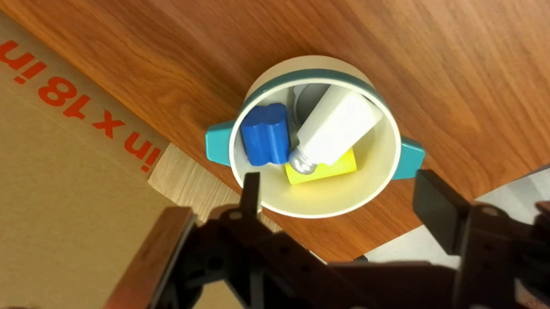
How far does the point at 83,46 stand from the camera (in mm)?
278

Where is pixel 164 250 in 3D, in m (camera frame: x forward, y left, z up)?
(0.100, 0.032, -0.028)

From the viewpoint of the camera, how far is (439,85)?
0.906 feet

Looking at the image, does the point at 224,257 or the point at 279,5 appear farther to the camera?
the point at 279,5

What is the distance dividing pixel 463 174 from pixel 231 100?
0.764 feet

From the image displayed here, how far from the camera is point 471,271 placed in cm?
8.3

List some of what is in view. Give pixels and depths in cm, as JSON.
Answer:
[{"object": "smooth yellow block", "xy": [326, 172], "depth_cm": 29.7}, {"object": "lobed blue block", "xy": [265, 136], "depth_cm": 27.1}]

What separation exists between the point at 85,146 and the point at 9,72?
0.081 m

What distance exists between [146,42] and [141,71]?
0.027 meters

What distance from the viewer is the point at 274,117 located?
0.273 meters

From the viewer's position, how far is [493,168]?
320 mm

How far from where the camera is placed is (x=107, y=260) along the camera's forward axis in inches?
10.52

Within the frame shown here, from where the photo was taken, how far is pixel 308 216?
28.7 cm

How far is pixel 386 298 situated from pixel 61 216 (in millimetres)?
258

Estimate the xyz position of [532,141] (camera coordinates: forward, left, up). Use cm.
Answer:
(30.1, -23.0, 1.2)

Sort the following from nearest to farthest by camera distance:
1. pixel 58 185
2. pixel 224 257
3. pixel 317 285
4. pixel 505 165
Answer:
pixel 317 285 → pixel 224 257 → pixel 58 185 → pixel 505 165

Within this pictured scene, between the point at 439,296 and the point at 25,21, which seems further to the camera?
the point at 25,21

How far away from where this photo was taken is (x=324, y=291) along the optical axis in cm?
7.6
